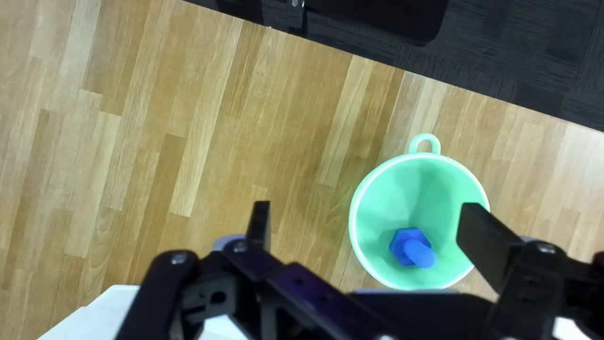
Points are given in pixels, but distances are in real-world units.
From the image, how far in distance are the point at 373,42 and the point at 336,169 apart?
0.851 meters

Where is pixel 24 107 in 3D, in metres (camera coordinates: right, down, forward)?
(-0.328, -0.076, 0.411)

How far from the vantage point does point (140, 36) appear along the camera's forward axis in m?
0.408

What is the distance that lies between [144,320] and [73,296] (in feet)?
1.444

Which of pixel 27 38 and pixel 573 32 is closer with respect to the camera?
pixel 27 38

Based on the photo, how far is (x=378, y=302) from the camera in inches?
3.60

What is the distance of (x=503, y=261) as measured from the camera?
0.127 m

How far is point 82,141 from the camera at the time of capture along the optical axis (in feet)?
1.364

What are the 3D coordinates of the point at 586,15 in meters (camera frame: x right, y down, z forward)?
(0.971, -0.531, 1.179)

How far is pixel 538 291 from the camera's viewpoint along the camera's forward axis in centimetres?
8.7

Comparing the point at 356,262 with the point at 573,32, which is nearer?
the point at 356,262

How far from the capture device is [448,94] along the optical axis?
1.400 ft

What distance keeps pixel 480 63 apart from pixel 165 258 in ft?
4.309

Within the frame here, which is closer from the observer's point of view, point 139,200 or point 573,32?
point 139,200

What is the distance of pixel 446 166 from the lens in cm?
39.4

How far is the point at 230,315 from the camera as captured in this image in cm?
11.6

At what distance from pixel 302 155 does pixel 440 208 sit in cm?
18.6

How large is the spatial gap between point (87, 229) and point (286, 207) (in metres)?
0.244

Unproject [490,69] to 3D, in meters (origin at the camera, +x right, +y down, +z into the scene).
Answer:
(0.643, -0.349, 1.180)

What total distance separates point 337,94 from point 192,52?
0.590 feet

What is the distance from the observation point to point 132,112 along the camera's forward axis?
415 millimetres
